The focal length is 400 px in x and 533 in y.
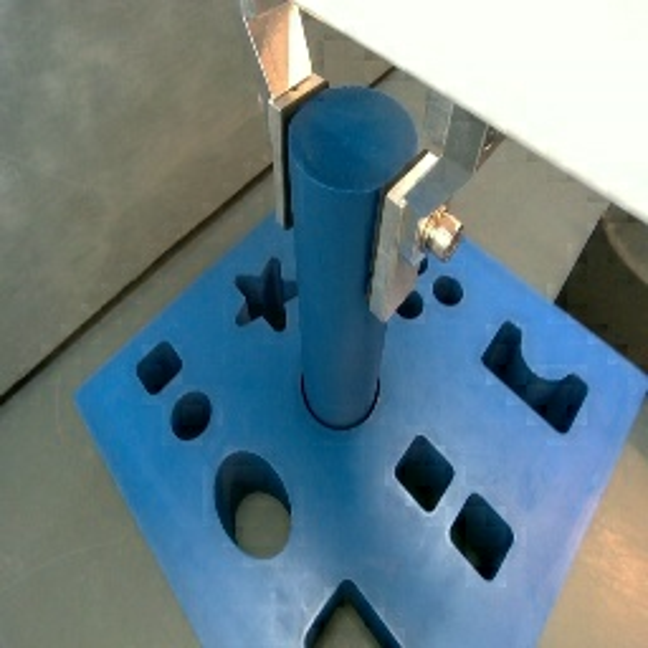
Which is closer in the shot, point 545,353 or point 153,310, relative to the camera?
point 545,353

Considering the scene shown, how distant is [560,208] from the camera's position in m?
0.340

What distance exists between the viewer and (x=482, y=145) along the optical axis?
0.329 feet

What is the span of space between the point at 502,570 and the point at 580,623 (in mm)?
73

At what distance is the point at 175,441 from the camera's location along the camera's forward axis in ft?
0.671

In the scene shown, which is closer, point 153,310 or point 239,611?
point 239,611

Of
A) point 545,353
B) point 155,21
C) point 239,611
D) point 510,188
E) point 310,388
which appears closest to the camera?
point 239,611

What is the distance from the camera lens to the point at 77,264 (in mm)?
294

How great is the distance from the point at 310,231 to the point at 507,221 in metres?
0.268

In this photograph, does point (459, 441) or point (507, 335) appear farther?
point (507, 335)

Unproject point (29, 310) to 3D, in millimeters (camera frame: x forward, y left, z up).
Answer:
(279, 204, 9)

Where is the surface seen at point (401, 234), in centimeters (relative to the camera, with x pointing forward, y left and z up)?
(11.4, -2.4, 2.0)

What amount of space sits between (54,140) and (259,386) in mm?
210

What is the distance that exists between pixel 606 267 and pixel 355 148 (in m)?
0.206

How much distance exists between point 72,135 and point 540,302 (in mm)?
330

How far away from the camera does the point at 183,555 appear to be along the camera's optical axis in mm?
180

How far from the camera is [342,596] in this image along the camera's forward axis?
192mm

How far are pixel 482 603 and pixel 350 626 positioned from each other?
0.069 m

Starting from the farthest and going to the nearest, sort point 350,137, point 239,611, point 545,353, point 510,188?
point 510,188 > point 545,353 > point 239,611 > point 350,137

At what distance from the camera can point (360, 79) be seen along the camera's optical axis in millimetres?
428

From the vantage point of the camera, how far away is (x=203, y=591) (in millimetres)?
173

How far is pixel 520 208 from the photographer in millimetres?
341

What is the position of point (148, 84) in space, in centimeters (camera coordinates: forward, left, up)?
(31.3, 13.4, 14.5)
